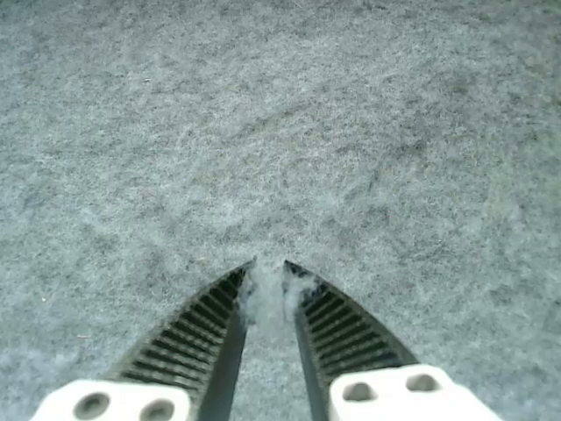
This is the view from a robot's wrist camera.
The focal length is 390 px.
distance camera point (480,169) Answer: Approximately 18.6 cm.
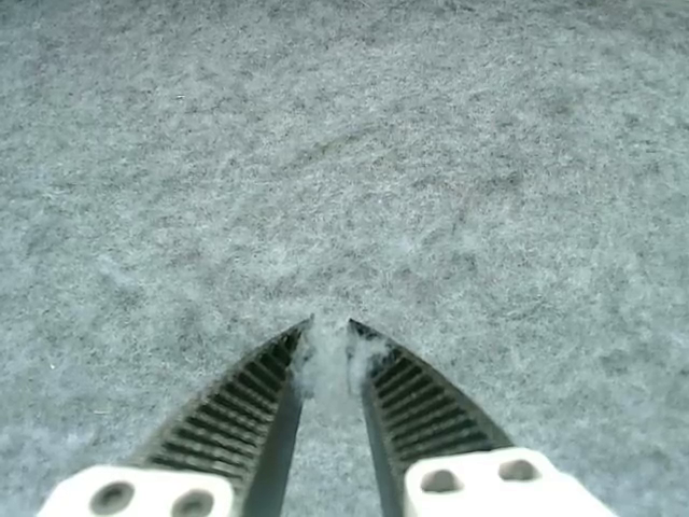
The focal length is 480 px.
distance camera point (213,344) Answer: Approximately 17.0 cm.
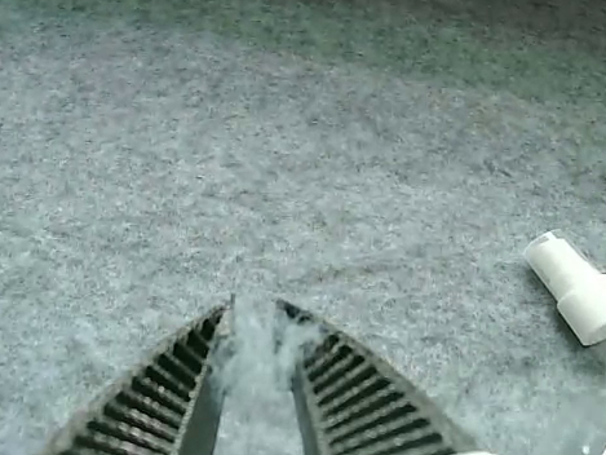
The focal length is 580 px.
distance camera point (295,98) Answer: Approximately 31.2 cm.
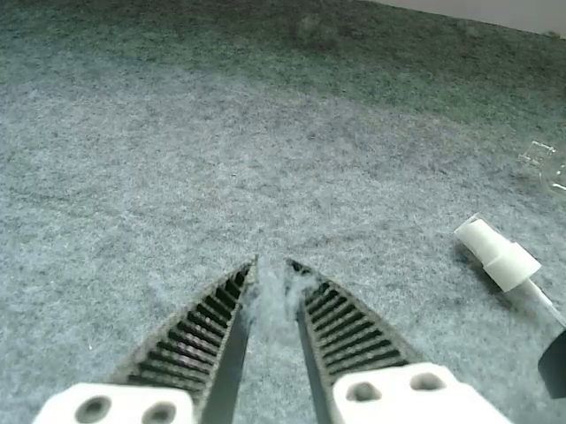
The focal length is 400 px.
distance camera point (111,181) Answer: Approximately 25.2 cm.
